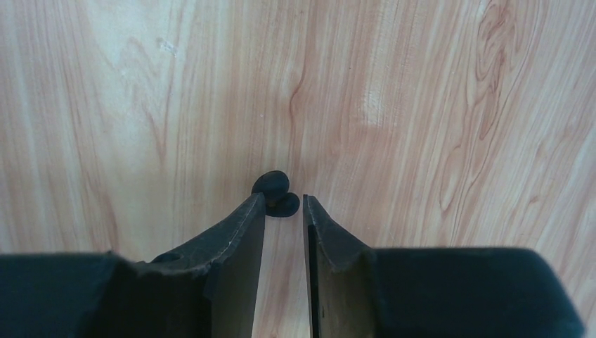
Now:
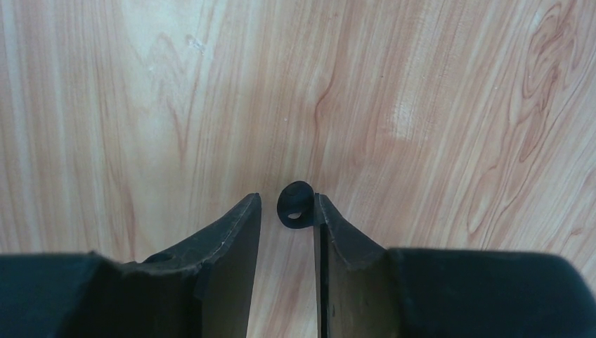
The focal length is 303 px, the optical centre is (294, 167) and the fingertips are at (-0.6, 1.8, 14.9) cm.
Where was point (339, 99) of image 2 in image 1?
[311, 92]
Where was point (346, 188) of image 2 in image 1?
[326, 178]
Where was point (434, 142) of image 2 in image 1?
[403, 127]
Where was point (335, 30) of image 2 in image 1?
[302, 26]
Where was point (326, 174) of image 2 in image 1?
[305, 166]
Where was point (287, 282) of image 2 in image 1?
[277, 275]
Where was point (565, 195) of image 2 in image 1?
[521, 167]
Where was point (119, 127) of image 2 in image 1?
[93, 136]
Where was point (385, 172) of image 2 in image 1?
[360, 159]
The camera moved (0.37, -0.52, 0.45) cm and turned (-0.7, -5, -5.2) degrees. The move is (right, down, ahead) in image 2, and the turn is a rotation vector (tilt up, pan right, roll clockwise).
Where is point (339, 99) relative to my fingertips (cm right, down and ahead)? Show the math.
Same point in image 1: (311, 92)
Lens distortion: small
With the camera's turn undone = (311, 92) rotated by (0.7, 5, 5.2) degrees = (345, 90)
Disparity in y = 90 − 99 = -9 px, too small to triangulate
Depth ≈ 14.8 cm
Right of the camera = (x − centre x) × depth ÷ focal length = (339 − 294) × 14.8 ÷ 303 = 2.2 cm
Down from the camera = (y − centre y) × depth ÷ focal length = (99 − 167) × 14.8 ÷ 303 = -3.3 cm
From the fingertips = (right, down, depth) − fingertips = (2.2, -3.3, 14.8) − (-0.6, 1.8, 14.9) = (2.8, -5.1, -0.1) cm
Is that point where the fingertips would close? no
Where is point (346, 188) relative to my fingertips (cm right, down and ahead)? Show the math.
Same point in image 1: (326, 178)
Lens distortion: small
With the camera's turn undone = (326, 178) rotated by (0.7, 5, 5.2) degrees = (352, 179)
Disparity in y = 179 − 188 = -9 px, too small to triangulate
Depth ≈ 16.4 cm
Right of the camera = (x − centre x) × depth ÷ focal length = (346 − 294) × 16.4 ÷ 303 = 2.8 cm
Down from the camera = (y − centre y) × depth ÷ focal length = (188 − 167) × 16.4 ÷ 303 = 1.1 cm
From the fingertips = (right, down, depth) − fingertips = (2.8, 1.1, 16.4) − (-0.6, 1.8, 14.9) = (3.4, -0.7, 1.5) cm
Is that point where the fingertips would close? maybe
